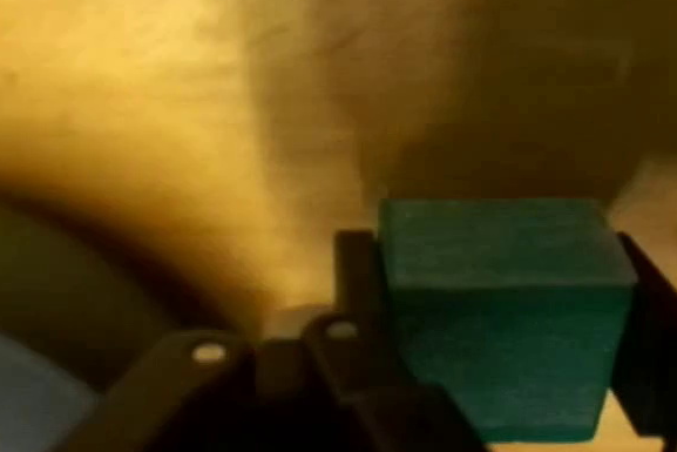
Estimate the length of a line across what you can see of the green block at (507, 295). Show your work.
Actual size ≈ 4.5 cm
Opposite edges: (507, 200), (507, 442)
Size in the image = 442 - 200 = 242 px
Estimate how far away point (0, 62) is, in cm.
19.8
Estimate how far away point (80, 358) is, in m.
0.163
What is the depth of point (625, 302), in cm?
14.2
